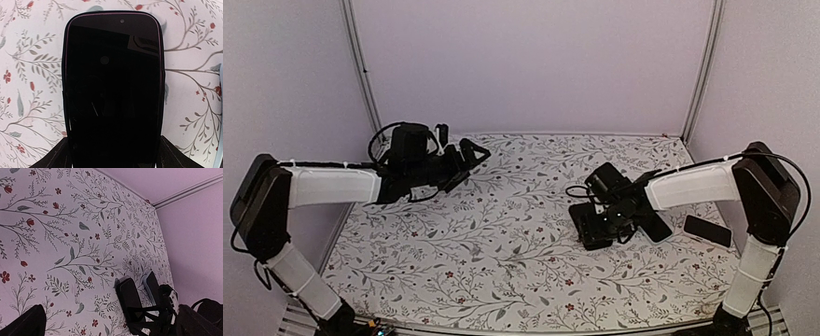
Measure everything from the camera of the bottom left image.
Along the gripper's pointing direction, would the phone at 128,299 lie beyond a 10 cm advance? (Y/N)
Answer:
Y
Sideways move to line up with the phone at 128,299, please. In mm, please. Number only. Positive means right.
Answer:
46
